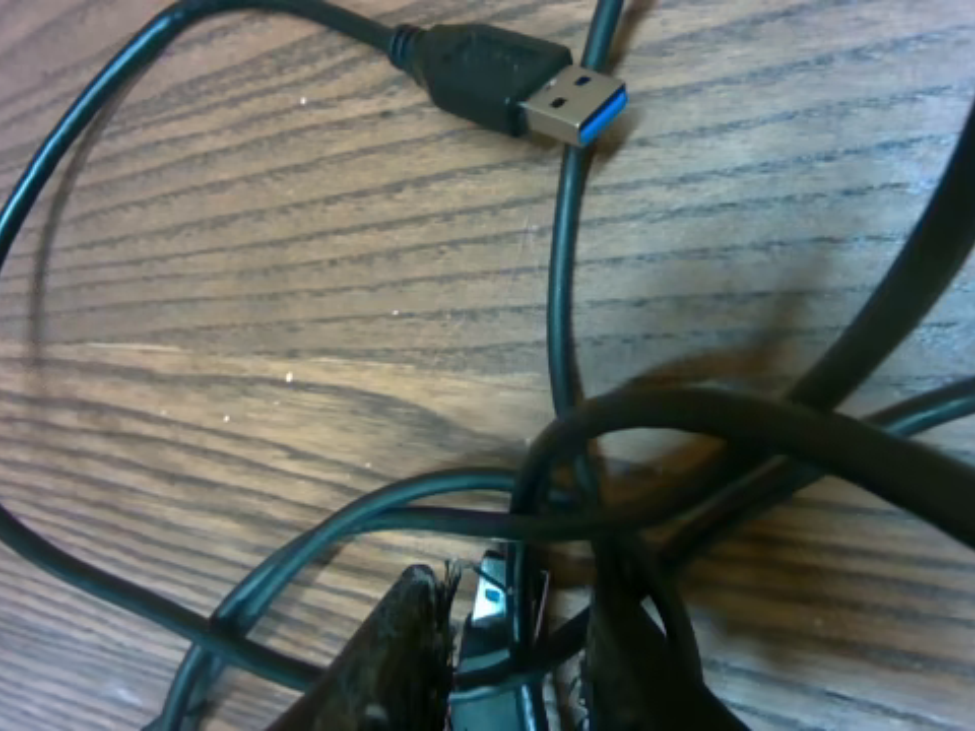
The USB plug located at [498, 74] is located 86 millimeters from the end effector's fingertips.
